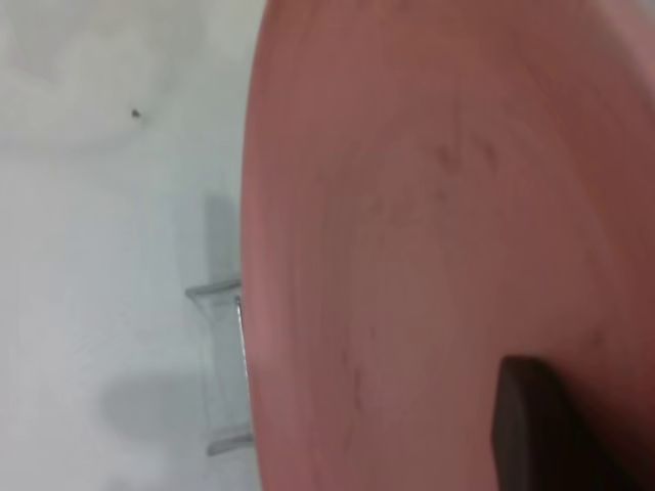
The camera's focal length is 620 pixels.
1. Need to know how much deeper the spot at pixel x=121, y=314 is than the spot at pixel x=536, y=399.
239 millimetres
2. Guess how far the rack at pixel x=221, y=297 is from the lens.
366 millimetres
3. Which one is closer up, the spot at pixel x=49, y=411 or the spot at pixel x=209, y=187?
the spot at pixel x=49, y=411
